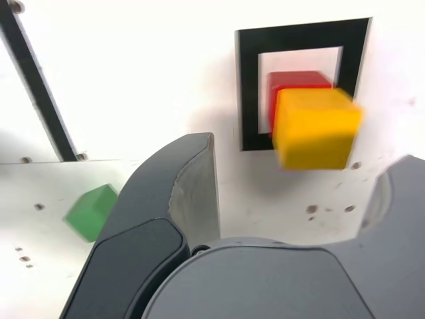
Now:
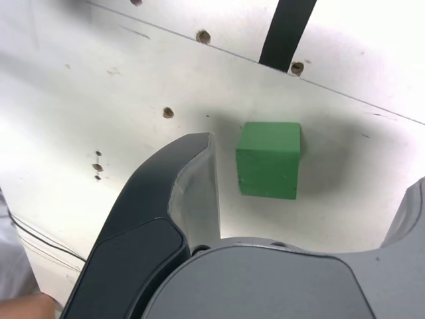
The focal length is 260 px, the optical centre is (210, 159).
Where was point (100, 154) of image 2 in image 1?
[21, 248]
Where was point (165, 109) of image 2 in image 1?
[36, 205]
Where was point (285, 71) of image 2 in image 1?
[76, 160]
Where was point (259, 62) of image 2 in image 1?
[62, 161]
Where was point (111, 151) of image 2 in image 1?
[25, 244]
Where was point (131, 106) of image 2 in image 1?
[17, 211]
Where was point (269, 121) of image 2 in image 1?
[92, 189]
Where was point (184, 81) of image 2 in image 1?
[34, 186]
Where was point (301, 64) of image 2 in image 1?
[82, 154]
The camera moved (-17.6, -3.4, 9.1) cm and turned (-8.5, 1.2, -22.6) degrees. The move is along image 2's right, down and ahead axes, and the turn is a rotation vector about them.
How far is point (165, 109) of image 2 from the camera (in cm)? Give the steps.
In image 1: (36, 205)
Lens distortion: small
Without the rotation = (36, 205) rotated by (8.5, -1.2, 22.6) degrees = (30, 95)
Shift in x = 30 - 165 = -135 px
Pixels from centre = 30 - 210 = -180 px
Depth = (focal length * move right - pixels from centre * move ahead) / shift = (260 * (-17.6) - (-180) * 9.1) / (-135) = (-4576 - (-1638)) / (-135) = -2938 / (-135) = 21.8 cm
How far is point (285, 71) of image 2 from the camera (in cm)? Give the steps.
In image 1: (76, 160)
Lens distortion: small
Without the rotation = (76, 160) rotated by (8.5, -1.2, 22.6) degrees = (84, 67)
Shift in x = 84 - 285 = -201 px
Pixels from centre = 84 - 210 = -126 px
Depth = (focal length * move right - pixels from centre * move ahead) / shift = (260 * (-17.6) - (-126) * 9.1) / (-201) = (-4576 - (-1146.6)) / (-201) = -3429.4 / (-201) = 17.1 cm
